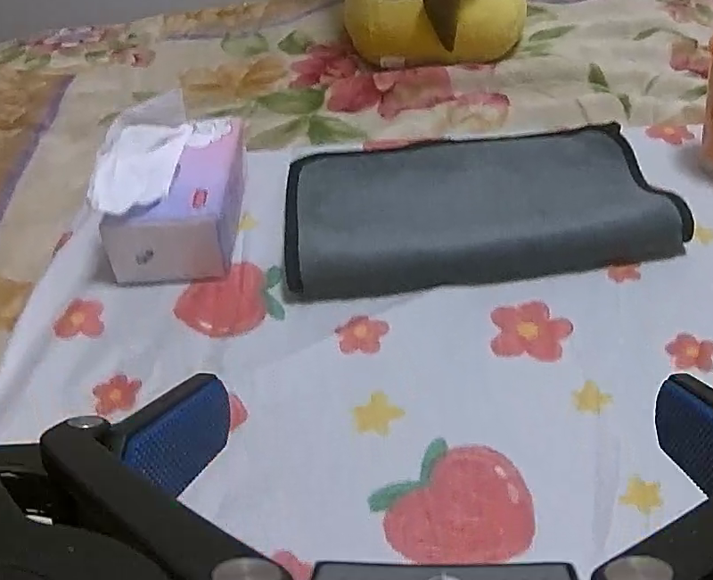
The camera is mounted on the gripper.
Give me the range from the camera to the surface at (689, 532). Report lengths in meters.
Its depth is about 0.066 m.
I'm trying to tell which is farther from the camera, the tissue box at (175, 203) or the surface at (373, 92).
The surface at (373, 92) is the more distant one.
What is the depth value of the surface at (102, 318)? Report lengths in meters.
Its depth is about 0.454 m.
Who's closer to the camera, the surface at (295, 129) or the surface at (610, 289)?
It's the surface at (610, 289).
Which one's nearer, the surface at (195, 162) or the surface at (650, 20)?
That's the surface at (195, 162).
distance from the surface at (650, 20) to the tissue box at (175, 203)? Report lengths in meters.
It's about 0.789 m.
